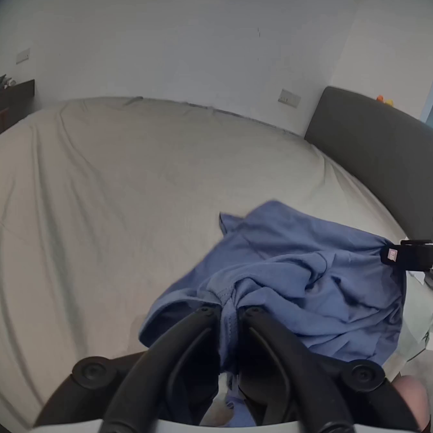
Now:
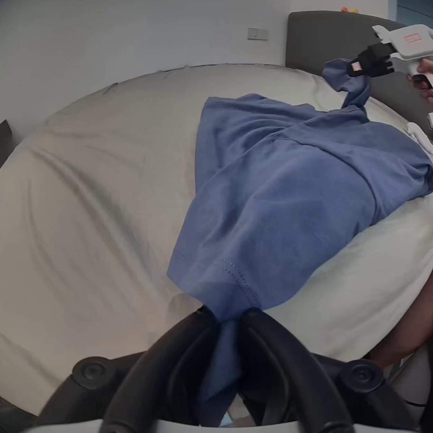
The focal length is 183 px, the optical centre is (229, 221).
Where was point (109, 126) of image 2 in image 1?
[100, 162]
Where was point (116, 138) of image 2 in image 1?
[97, 188]
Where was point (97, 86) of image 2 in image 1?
[124, 92]
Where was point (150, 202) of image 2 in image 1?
[95, 303]
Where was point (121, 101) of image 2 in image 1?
[130, 127]
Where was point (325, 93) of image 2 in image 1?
[328, 189]
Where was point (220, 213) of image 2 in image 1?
hidden
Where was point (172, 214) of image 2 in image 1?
[110, 327]
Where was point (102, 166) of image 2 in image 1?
[71, 223]
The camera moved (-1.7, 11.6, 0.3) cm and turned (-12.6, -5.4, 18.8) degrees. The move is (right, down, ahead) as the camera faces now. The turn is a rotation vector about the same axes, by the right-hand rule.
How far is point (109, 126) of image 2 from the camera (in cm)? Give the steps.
Match in image 1: (100, 162)
Lens distortion: too large to triangulate
Depth ≈ 33.9 cm
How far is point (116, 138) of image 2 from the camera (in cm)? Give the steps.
Match in image 1: (97, 188)
Lens distortion: too large to triangulate
Depth ≈ 29.0 cm
